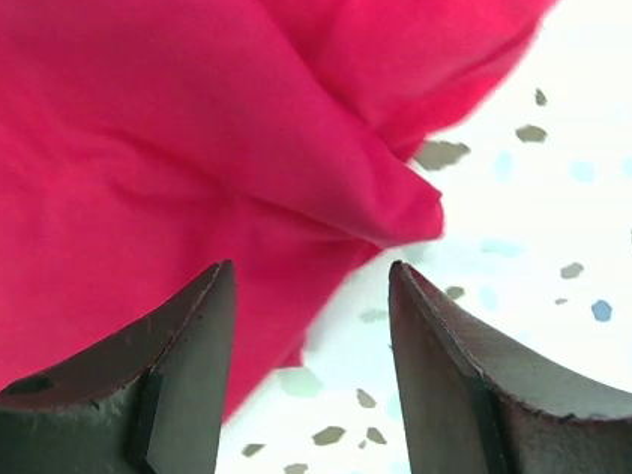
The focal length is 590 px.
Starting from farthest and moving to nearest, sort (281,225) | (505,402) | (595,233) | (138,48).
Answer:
(595,233), (281,225), (138,48), (505,402)

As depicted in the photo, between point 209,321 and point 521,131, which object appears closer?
point 209,321

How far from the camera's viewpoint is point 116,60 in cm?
16.0

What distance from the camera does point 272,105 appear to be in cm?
15.8

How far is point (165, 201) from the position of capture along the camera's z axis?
186 millimetres

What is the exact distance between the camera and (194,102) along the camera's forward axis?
0.162 m

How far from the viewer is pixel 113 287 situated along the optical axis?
0.189 m

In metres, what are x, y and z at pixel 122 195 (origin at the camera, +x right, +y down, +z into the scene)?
(-0.061, -0.013, 0.185)

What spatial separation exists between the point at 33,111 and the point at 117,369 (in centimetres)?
12.5

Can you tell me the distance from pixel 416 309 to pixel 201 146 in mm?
90

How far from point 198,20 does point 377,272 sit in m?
0.111

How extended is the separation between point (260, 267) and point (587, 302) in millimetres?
123

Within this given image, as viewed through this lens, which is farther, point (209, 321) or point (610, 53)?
point (610, 53)

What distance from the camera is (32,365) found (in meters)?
0.200

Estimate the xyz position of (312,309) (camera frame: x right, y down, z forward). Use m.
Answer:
(-0.001, 0.023, 0.193)

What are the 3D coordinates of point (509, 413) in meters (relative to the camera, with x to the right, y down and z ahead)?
(0.019, 0.017, 0.059)

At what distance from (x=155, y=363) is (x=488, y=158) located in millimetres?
151

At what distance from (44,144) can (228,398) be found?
10.2cm

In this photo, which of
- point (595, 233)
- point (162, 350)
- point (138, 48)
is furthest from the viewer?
point (595, 233)

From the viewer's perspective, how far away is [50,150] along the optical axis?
0.597 ft

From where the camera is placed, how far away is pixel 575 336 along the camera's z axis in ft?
0.735

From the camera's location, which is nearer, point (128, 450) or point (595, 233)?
point (128, 450)

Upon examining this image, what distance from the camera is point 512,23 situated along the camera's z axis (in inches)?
6.13
